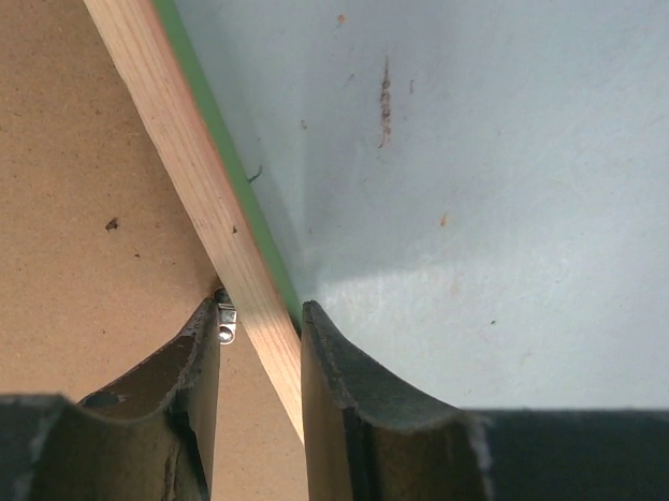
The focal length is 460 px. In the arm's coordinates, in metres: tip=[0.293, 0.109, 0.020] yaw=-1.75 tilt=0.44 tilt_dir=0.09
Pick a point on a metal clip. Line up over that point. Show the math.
Metal clip: pixel (226, 308)
Spot straight below the gripper: (265, 292)
Gap right in the image ≈ -0.011 m
Gap up in the image ≈ 0.003 m
Image right, in the arm's axes = (cos(yaw), sin(yaw)) = (cos(-1.75), sin(-1.75)) = (-0.178, -0.984)
Image up, in the arm's axes = (-sin(yaw), cos(yaw)) = (0.984, -0.178)
Move = gap right × image right + gap up × image up = -0.011 × (-0.178, -0.984) + 0.003 × (0.984, -0.178) = (0.005, 0.010) m
New position = tip + move = (0.293, 0.109) + (0.005, 0.010) = (0.298, 0.119) m
Length of the move = √(0.005² + 0.010²) = 0.011 m
Lined up before the move (within 0.02 m)? 0.011 < 0.02, so yes
